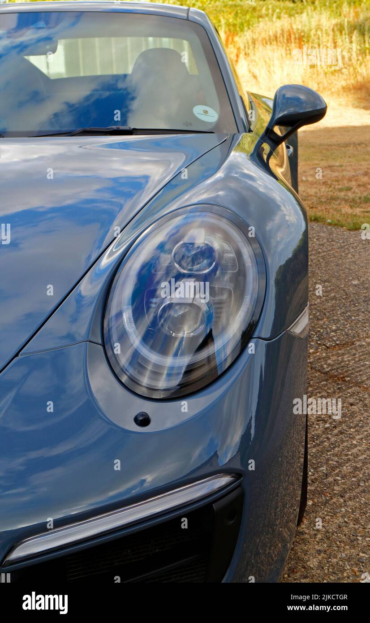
what is distance between the spot at pixel x=232, y=433 and the side mirror housing @ x=293, y=111
Options: 99 cm | 57 cm
Answer: 99 cm
what is distance between the spot at pixel x=84, y=300 and the spot at pixel x=101, y=308
Answer: 3 cm
Depth estimate for the spot at pixel x=16, y=411, please.
Options: 77 cm | 109 cm | 153 cm
Answer: 153 cm
Between the side mirror housing @ x=293, y=111 and the spot at pixel x=232, y=433, which is at greater depth?
Options: the side mirror housing @ x=293, y=111 | the spot at pixel x=232, y=433
Answer: the side mirror housing @ x=293, y=111
